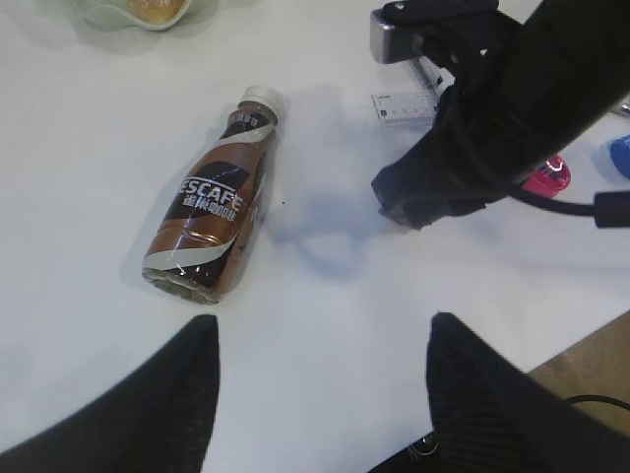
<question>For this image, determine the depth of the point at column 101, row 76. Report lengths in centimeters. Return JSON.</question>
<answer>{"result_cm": 40.4}</answer>
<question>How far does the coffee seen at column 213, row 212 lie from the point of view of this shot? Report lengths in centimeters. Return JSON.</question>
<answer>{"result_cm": 31.0}</answer>
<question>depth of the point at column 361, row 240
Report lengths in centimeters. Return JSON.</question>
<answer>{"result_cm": 37.6}</answer>
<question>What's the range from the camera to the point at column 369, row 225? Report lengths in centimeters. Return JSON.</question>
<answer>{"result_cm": 38.1}</answer>
